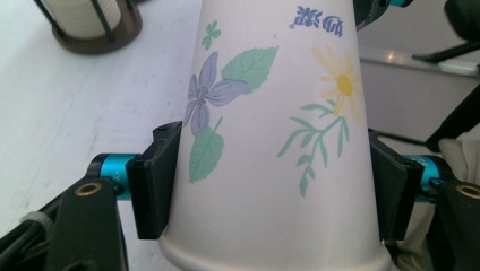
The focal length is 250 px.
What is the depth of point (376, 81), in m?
1.10
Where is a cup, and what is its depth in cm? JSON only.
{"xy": [272, 130], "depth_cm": 6.5}
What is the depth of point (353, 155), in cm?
7.0
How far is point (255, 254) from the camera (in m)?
0.06
